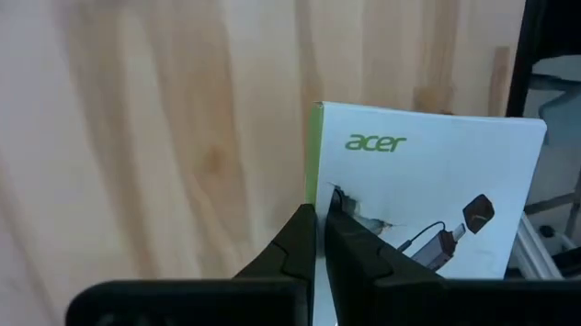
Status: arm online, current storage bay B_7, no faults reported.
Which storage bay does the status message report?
Bay B_7

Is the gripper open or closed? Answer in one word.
Closed

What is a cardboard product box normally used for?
Packaging and protecting a product

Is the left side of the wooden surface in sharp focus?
No, the wooden surface on the left looks blurry.

If I'm looking through this camera, how far away is the point at column 254, row 228 (meters)? Return JSON.
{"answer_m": 0.24}

